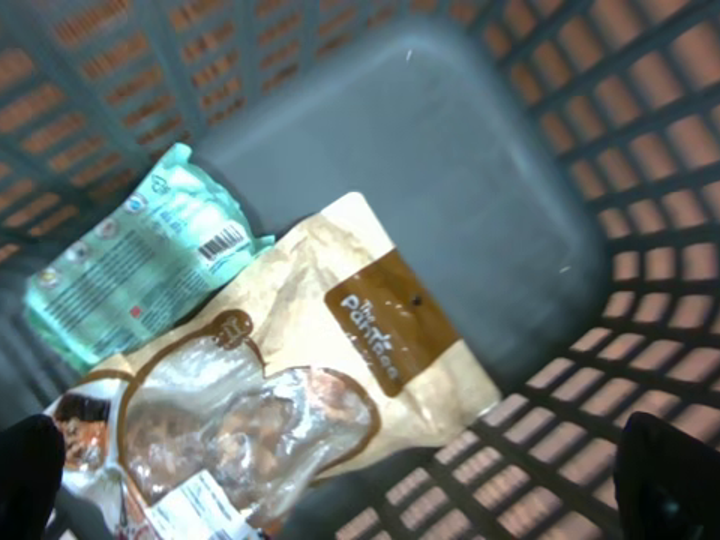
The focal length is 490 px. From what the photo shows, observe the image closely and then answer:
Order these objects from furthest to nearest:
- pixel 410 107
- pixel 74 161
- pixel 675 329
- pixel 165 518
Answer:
pixel 410 107 > pixel 675 329 > pixel 165 518 > pixel 74 161

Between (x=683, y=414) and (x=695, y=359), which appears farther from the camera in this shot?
(x=695, y=359)

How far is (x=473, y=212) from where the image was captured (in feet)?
1.059

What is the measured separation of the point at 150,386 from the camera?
250mm

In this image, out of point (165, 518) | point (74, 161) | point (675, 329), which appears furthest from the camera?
point (675, 329)

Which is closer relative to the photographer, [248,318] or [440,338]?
[248,318]

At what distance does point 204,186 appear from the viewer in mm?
266

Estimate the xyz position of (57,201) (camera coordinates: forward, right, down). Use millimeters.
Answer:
(229, -149, -34)

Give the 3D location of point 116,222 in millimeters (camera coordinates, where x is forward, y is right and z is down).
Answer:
(246, -128, -25)

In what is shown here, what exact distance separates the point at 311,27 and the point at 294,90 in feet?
0.161

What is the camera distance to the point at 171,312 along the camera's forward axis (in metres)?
0.258

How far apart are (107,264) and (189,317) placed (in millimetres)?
51

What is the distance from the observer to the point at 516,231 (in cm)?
32.8

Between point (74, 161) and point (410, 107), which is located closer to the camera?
point (74, 161)

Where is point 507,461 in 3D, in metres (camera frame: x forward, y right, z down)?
(0.256, 0.075, 0.099)

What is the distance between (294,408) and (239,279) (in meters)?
0.079

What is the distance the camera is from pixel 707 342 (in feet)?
0.816

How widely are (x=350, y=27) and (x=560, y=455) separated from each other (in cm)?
24.7

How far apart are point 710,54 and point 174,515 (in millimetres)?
328

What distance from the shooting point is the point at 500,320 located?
0.323 metres

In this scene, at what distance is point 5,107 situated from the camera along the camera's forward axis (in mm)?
153

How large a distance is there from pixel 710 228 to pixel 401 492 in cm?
21.5

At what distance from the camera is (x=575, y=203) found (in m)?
0.325
